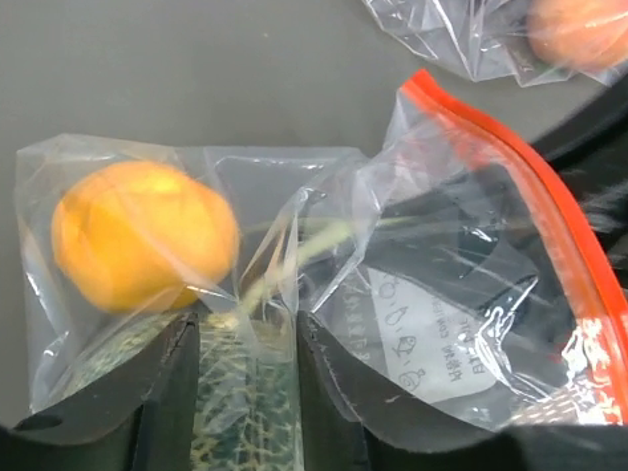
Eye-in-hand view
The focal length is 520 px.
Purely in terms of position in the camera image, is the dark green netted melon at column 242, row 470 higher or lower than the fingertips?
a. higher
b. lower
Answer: b. lower
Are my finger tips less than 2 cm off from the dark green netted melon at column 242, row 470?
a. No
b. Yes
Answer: a. No
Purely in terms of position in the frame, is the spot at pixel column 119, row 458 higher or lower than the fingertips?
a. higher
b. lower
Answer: b. lower
